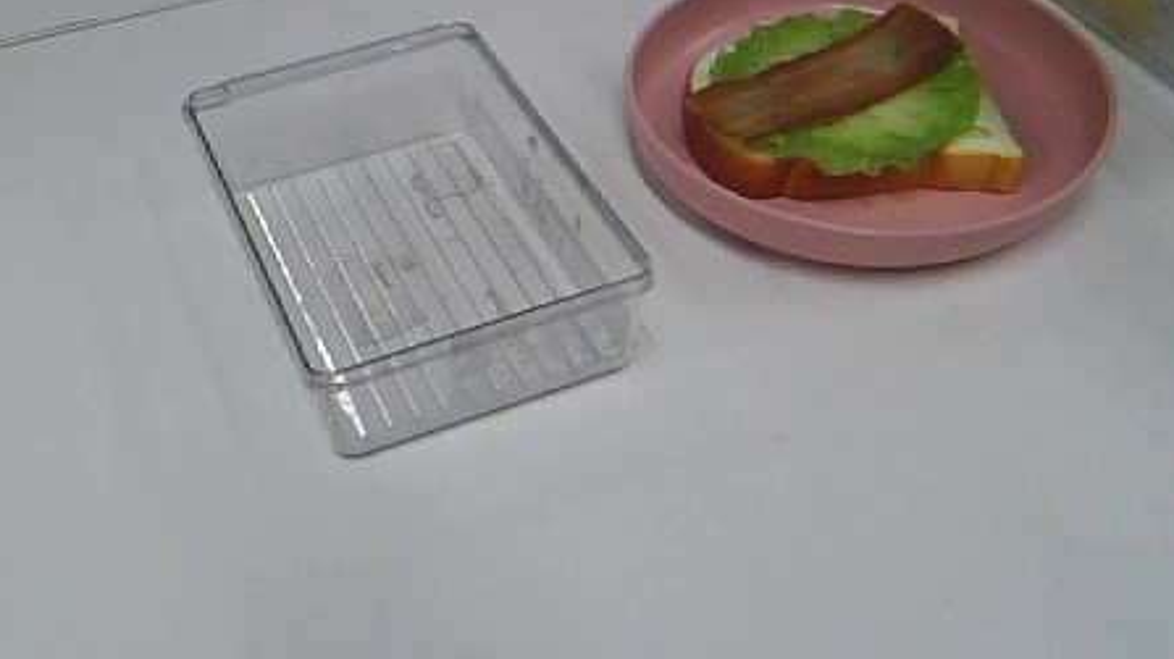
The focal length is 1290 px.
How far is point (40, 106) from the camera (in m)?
0.634
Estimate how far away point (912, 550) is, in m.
0.443
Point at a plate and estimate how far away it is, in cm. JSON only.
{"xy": [1054, 87], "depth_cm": 58.5}
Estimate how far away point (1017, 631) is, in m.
0.420
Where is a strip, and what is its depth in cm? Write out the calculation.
Position in the image: (907, 45)
Edges: (714, 126), (949, 28)
Apparent size = √((949 − 714)² + (126 − 28)²) = 255 px
Physical size ≈ 11.4 cm
Distance from the camera = focal length × physical size ÷ apparent size = 1290 × 11.4 ÷ 255 = 57.7 cm
